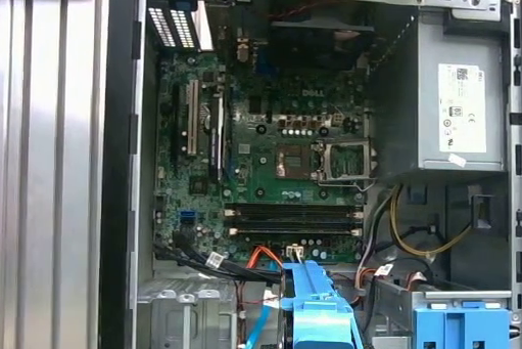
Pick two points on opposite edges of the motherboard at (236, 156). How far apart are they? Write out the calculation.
True span ≈ 24.5 cm
Edges: (157, 153), (371, 162)
Apparent span = √((371 - 157)² + (162 - 153)²) = 214 px
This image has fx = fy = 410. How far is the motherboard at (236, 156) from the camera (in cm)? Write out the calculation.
Distance = focal length × true span / apparent span = 410 × 24.5 / 214 = 46.9 cm
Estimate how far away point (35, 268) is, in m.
0.466
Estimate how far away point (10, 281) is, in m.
0.463
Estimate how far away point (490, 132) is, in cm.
35.6
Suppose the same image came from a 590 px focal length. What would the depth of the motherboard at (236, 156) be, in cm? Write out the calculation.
Distance = focal length × true span / apparent span = 590 × 24.5 / 214 = 67.5 cm
